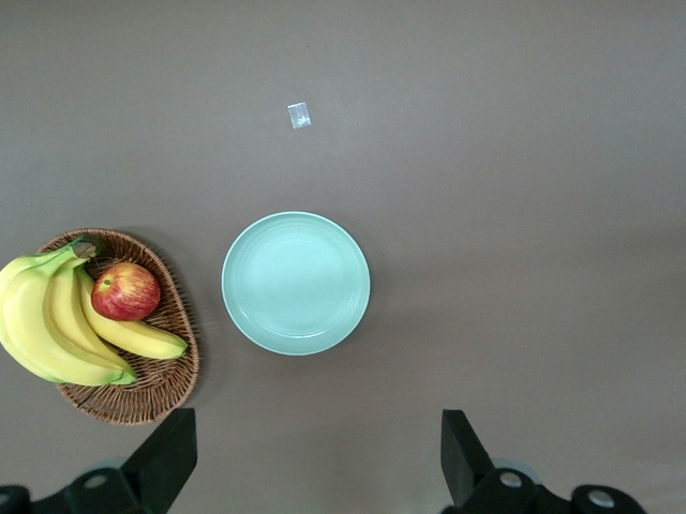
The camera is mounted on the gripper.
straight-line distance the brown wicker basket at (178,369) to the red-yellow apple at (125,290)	15 cm
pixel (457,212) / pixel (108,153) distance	47 cm
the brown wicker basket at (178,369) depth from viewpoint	58 cm
